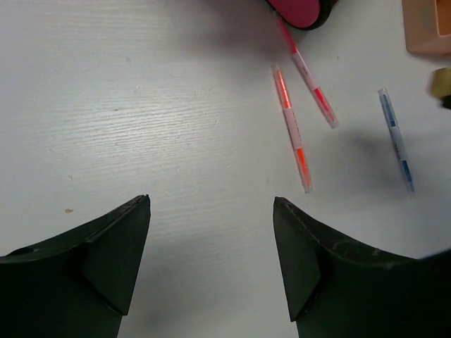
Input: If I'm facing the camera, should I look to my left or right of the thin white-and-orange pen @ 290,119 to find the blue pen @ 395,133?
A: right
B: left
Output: B
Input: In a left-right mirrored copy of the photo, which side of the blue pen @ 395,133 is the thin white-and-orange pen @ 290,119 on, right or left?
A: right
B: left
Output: A
